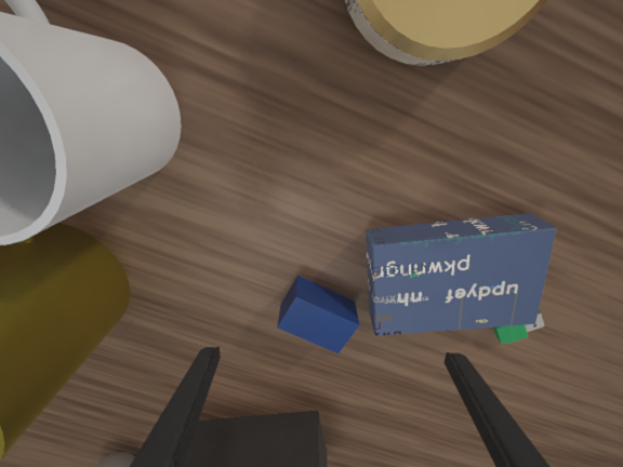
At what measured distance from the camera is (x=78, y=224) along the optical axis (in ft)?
0.66

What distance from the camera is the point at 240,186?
19.1 cm

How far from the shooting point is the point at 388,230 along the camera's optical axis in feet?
0.64

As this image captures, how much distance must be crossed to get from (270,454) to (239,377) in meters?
0.06

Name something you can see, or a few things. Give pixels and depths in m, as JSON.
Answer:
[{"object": "USB stick", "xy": [517, 331], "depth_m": 0.219}, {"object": "box", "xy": [458, 274], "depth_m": 0.185}, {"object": "block", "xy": [318, 315], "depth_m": 0.196}, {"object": "mug", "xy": [80, 105], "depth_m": 0.101}]

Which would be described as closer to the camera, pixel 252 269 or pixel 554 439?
pixel 252 269

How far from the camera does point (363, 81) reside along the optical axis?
169 millimetres

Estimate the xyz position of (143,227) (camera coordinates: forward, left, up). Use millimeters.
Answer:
(201, 105, 4)

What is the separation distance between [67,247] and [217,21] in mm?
148

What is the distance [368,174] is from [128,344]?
211mm

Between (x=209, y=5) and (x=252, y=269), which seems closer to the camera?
(x=209, y=5)

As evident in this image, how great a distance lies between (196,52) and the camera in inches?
6.46

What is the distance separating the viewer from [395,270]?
0.605 feet

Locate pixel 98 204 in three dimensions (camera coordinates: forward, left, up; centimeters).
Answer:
(19.5, 12.9, 1.7)

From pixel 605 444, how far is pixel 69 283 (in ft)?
1.37

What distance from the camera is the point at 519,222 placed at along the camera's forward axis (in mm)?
186

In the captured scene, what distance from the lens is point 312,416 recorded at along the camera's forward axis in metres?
0.26

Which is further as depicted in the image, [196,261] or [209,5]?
[196,261]
